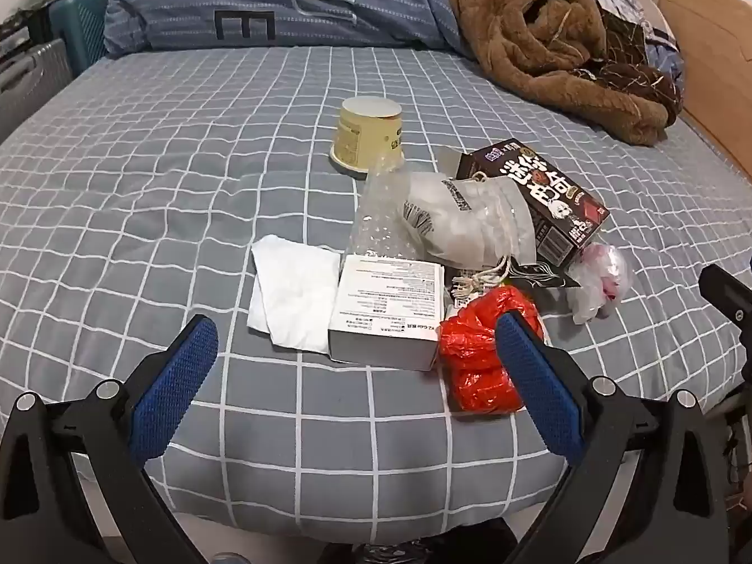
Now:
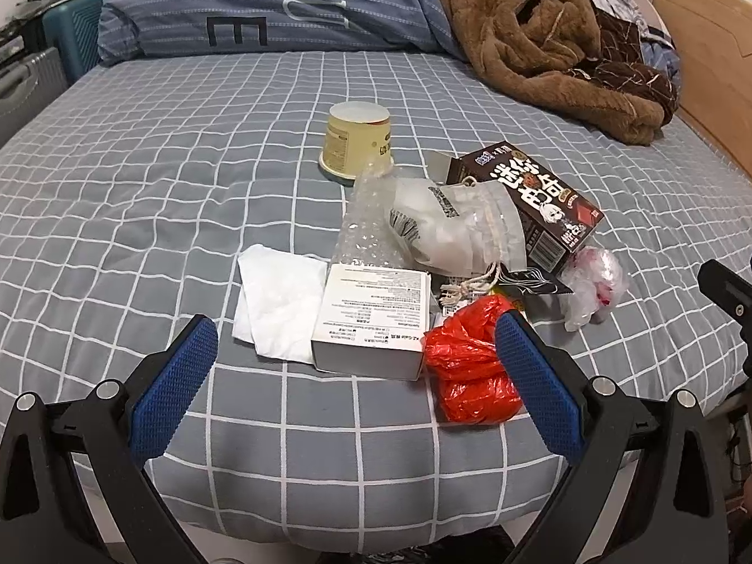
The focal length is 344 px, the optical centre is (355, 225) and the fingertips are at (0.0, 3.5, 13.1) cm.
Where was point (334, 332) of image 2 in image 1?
[351, 321]
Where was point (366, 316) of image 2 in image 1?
[382, 306]
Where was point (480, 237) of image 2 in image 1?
[492, 231]
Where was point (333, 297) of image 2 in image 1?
[349, 287]
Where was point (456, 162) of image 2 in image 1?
[466, 158]
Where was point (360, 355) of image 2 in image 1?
[376, 345]
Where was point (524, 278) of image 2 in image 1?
[533, 271]
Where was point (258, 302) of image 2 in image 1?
[273, 292]
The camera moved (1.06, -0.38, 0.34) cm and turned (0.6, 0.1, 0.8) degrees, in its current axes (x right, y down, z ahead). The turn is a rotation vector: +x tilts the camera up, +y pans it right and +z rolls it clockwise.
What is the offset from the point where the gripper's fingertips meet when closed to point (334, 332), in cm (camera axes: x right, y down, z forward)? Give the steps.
Same point in image 1: (351, 321)
Lens distortion: small
Corrected for the turn = (351, 321) rotated by (-0.6, -0.1, -0.8) degrees = (352, 325)
Disparity in x = 352 - 334 = 18 px
Pixels from centre = 352 - 355 = -3 px
Depth = (focal length × move right - pixels from centre × move ahead) / disparity = (344 × 1.06 - (-3) × 0.34) / 18 = (364.64 - (-1.02)) / 18 = 365.66 / 18 = 20.3 cm
Right of the camera ≈ -1.3 cm
Down from the camera ≈ 6.6 cm
Offset = (right, down, depth) - fingertips = (-1.3, 6.6, 20.3) - (0.0, 3.5, 13.1) = (-1.3, 3.1, 7.2) cm
Is that point where the fingertips would close? no
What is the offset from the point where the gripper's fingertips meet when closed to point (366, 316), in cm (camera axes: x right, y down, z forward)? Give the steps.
Same point in image 1: (382, 306)
Lens distortion: small
Corrected for the turn = (382, 306) rotated by (-0.6, -0.1, -0.8) degrees = (383, 309)
Disparity in x = 383 - 366 = 17 px
Pixels from centre = 383 - 355 = 28 px
Depth = (focal length × move right - pixels from centre × move ahead) / disparity = (344 × 1.06 - 28 × 0.34) / 17 = (364.64 - 9.52) / 17 = 355.12 / 17 = 20.9 cm
Right of the camera ≈ 0.7 cm
Down from the camera ≈ 5.7 cm
Offset = (right, down, depth) - fingertips = (0.7, 5.7, 20.9) - (0.0, 3.5, 13.1) = (0.7, 2.2, 7.8) cm
Is that point where the fingertips would close? no
